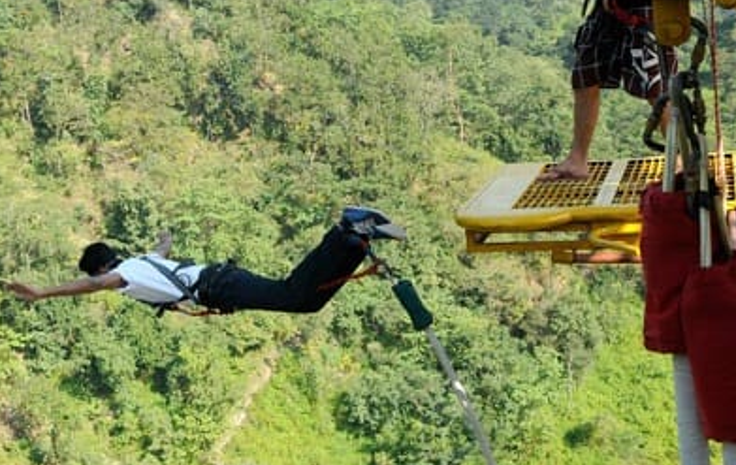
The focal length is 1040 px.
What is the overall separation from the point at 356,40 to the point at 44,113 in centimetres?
625

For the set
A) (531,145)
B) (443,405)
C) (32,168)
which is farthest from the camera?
(531,145)

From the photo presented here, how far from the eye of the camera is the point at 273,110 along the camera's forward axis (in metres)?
18.3

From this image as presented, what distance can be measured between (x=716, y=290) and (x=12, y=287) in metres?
2.61

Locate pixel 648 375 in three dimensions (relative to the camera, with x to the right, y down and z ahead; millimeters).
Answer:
(4070, 2097, 15734)

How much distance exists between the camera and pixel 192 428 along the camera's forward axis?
44.5 feet

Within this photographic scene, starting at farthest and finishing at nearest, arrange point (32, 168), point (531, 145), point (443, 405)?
point (531, 145), point (32, 168), point (443, 405)

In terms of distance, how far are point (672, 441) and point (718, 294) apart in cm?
1419

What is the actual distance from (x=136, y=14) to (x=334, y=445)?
34.3ft

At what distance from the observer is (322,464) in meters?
14.0

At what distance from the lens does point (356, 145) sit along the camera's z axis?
17.8m

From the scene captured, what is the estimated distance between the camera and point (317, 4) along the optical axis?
21369 millimetres

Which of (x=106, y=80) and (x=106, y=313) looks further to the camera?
(x=106, y=80)

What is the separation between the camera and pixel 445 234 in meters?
17.1

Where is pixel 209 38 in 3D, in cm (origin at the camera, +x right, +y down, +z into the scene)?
(-312, -383, 2040)

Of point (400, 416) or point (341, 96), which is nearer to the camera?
point (400, 416)

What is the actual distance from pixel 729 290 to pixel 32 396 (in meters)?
12.9

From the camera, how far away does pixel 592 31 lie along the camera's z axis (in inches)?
141

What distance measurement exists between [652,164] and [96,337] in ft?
37.3

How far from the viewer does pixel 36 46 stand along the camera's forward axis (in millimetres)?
17519

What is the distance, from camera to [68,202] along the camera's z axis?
16207 millimetres

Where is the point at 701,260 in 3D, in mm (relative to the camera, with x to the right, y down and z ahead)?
(420, 36, 1378)
